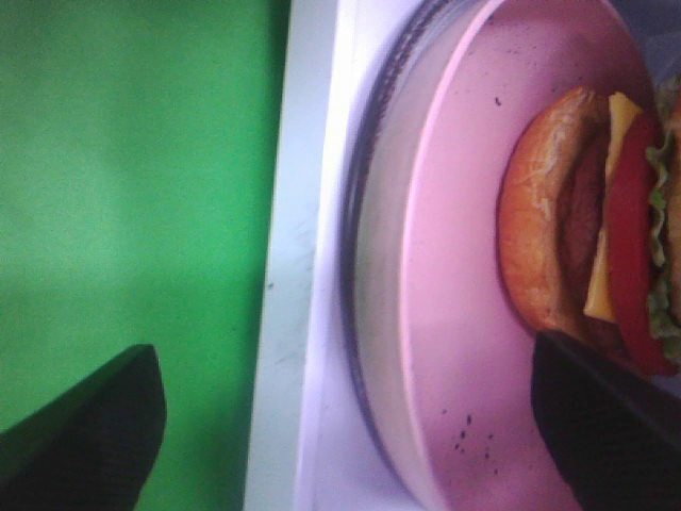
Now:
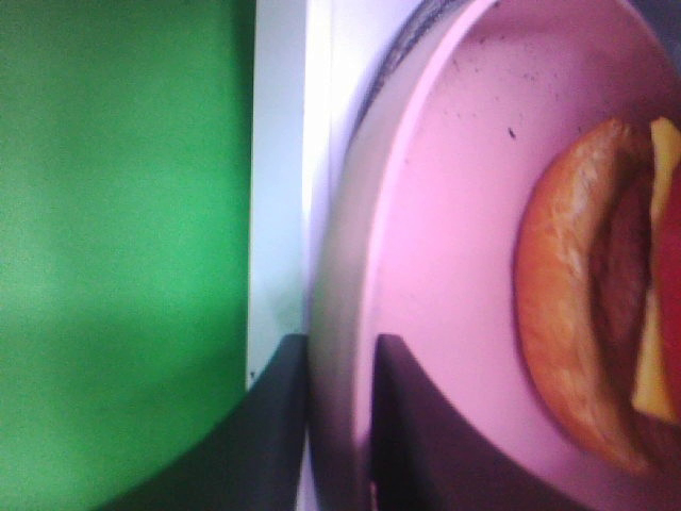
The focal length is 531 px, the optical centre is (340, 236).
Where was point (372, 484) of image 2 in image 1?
moved
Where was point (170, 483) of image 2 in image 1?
on the gripper
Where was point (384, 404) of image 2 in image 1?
on the gripper
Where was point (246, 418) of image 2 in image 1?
on the gripper
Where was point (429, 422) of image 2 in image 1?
on the gripper
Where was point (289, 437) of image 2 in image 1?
on the gripper
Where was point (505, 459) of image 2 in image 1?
on the gripper
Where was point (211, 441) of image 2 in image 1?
on the gripper
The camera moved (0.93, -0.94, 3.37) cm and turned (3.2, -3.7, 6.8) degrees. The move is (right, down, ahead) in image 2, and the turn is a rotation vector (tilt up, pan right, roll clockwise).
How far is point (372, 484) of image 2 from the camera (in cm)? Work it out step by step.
Match in image 1: it moved, so can't triangulate
Depth ≈ 9.6 cm
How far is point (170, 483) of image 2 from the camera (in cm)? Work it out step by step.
Match in image 1: it moves with the camera, so can't triangulate
Depth ≈ 6.0 cm
